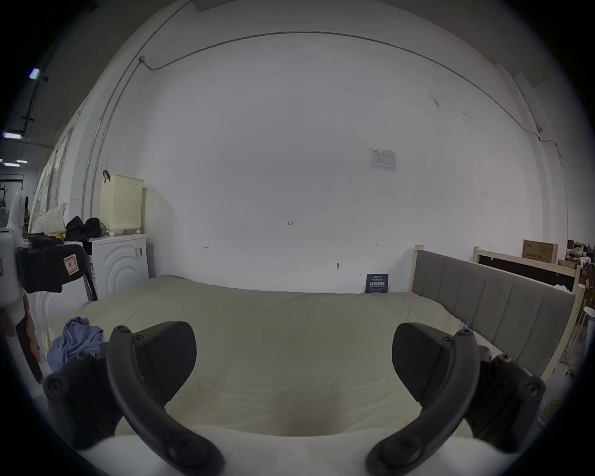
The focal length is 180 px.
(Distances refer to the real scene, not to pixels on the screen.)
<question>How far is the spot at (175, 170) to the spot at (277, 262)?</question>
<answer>approximately 117.2 cm</answer>
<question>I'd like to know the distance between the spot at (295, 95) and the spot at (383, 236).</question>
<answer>approximately 130.6 cm</answer>
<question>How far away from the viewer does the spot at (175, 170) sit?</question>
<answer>approximately 120.0 cm</answer>
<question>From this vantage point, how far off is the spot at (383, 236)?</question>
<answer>approximately 117.3 cm</answer>
